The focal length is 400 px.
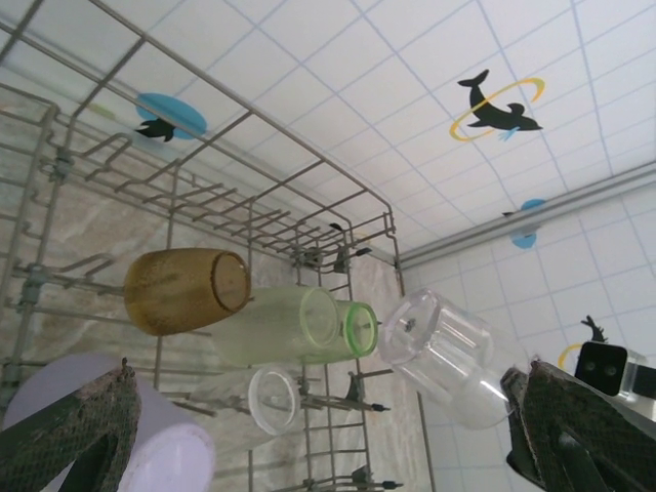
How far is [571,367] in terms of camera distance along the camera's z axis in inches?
28.15

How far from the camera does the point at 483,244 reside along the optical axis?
0.870 m

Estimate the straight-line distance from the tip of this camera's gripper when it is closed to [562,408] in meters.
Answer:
0.049

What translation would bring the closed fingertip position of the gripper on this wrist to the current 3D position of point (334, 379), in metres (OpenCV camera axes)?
(0.011, 0.166, 0.512)

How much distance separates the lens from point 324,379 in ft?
1.909

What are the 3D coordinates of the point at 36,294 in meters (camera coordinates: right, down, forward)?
(-0.220, 0.035, 0.301)

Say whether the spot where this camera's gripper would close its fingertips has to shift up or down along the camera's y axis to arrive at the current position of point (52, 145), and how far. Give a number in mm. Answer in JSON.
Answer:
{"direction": "up", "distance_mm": 127}

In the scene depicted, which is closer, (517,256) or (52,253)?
(52,253)

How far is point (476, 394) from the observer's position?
0.920ft

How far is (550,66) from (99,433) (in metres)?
0.565

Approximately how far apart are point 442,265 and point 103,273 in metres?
0.716

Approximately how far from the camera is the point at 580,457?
0.081 m

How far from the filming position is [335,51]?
1.393 feet

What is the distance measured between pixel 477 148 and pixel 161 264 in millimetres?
491

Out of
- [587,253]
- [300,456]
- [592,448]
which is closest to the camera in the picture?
[592,448]

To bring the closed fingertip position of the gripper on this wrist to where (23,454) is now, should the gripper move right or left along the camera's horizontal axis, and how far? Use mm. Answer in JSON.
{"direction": "left", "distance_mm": 48}

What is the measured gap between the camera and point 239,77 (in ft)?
1.445

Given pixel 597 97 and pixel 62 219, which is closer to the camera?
pixel 62 219

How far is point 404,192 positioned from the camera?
2.309 feet

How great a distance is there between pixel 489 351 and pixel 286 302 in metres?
0.174

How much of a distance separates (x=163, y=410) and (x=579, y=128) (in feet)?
2.130

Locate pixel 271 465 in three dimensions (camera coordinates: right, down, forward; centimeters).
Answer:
(-6.4, 25.2, 46.1)

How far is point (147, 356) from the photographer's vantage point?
0.388 metres

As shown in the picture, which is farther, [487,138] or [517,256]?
[517,256]

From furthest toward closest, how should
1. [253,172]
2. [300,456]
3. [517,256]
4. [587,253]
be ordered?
[517,256] > [587,253] > [253,172] > [300,456]

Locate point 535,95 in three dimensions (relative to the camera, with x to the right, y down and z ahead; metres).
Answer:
(0.271, -0.198, 0.517)

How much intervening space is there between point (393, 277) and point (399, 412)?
283 mm
